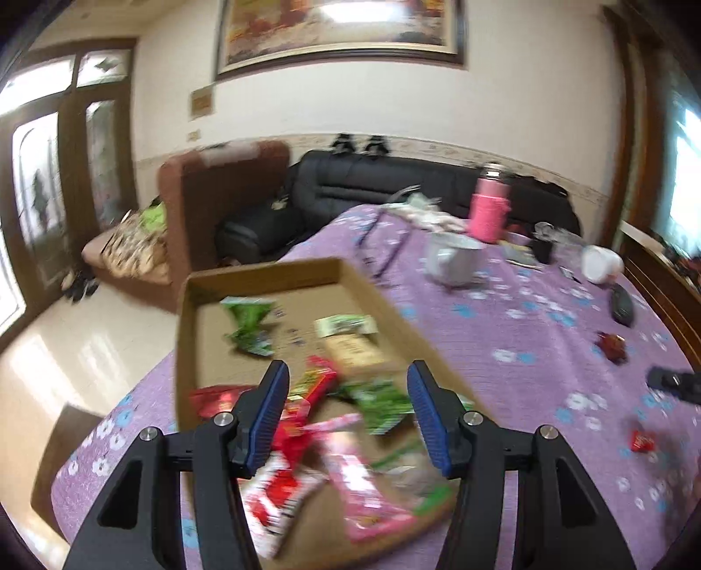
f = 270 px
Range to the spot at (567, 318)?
32.6 cm.
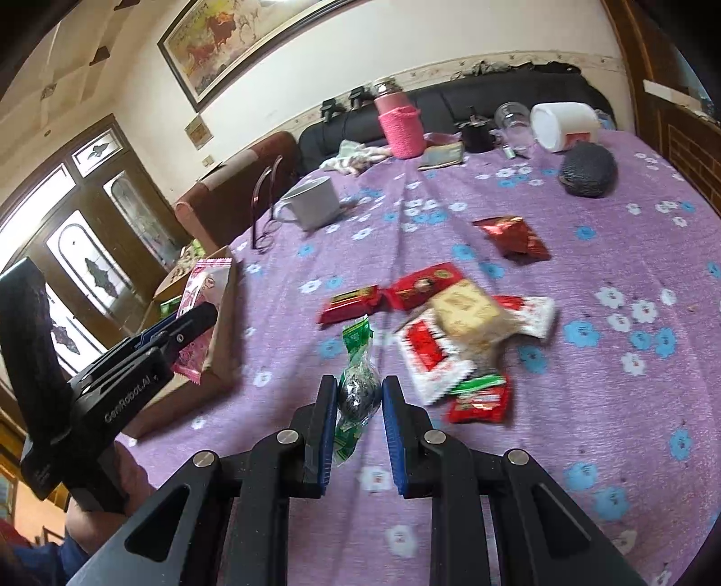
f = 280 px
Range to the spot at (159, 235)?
267.4 cm.
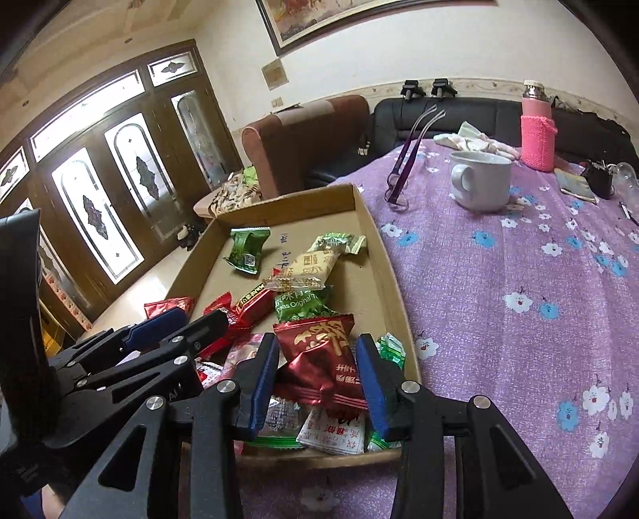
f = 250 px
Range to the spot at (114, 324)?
191.7 cm.
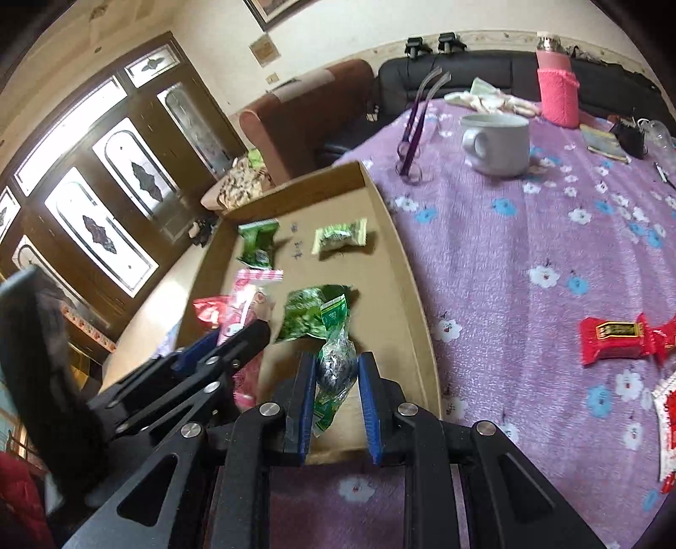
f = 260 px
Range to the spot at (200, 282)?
26.8 cm.
